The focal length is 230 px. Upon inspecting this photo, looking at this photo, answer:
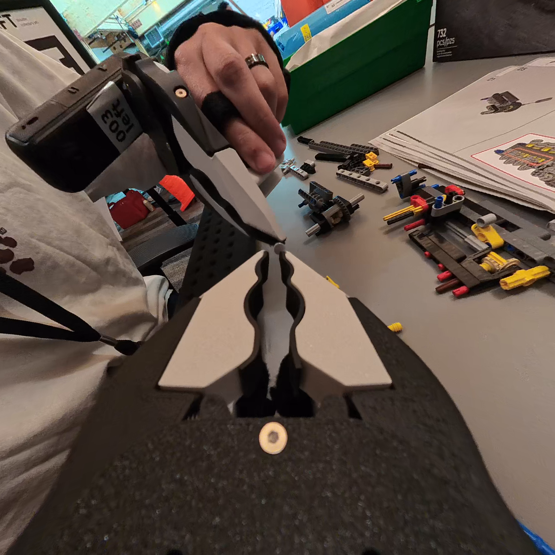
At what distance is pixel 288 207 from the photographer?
0.332m

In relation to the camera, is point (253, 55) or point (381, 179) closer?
point (253, 55)

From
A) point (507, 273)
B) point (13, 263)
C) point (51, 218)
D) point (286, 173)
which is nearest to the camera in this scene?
point (507, 273)

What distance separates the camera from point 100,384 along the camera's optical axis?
222 millimetres

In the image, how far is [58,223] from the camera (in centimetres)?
23.8

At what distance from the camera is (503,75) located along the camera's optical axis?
0.306 m

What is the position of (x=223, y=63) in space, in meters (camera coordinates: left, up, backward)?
(0.032, 0.126, -0.138)

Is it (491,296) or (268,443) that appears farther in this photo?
(491,296)

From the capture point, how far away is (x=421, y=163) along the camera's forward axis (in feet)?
0.857

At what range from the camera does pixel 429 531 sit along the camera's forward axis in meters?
0.038

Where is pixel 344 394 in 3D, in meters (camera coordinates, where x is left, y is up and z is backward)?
(-0.018, -0.032, -0.063)

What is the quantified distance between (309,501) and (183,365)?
4.6 cm

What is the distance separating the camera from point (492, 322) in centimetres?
14.4

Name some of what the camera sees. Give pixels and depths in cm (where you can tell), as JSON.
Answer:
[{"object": "green bin", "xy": [354, 75], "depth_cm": 42.8}, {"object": "counter", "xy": [420, 375], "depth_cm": 6.6}, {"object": "open booklet", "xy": [495, 144], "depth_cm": 22.7}, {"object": "small geared sub-assembly", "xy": [327, 210], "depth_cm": 24.7}, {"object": "small grey pin", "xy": [279, 247]}]

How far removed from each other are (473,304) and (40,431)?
1.082ft

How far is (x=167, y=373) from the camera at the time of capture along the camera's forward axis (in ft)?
0.219

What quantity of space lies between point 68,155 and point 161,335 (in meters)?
0.162

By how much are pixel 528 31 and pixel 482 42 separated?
0.201 ft
